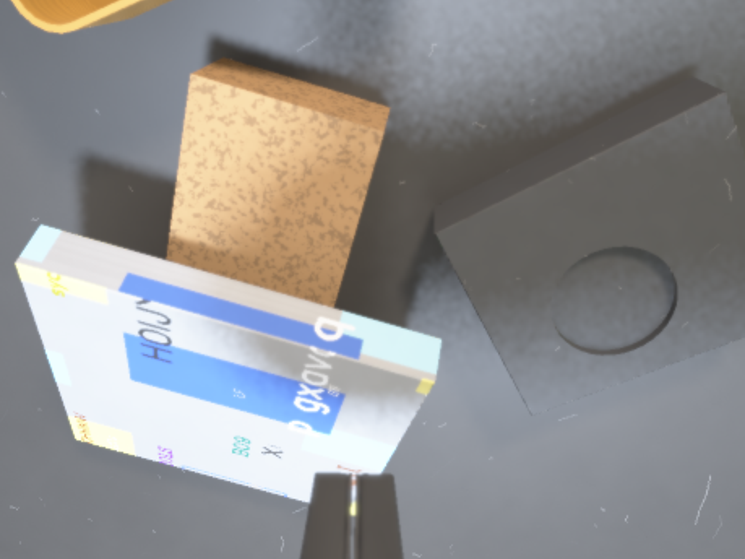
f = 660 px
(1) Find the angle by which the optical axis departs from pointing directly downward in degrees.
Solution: 25 deg.
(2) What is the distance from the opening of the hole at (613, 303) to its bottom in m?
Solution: 0.004 metres.
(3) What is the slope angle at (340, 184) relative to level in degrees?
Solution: 0 deg.
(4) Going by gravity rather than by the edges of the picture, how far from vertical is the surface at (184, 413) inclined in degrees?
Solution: 66 deg.
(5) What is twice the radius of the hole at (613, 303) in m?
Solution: 0.040 metres.
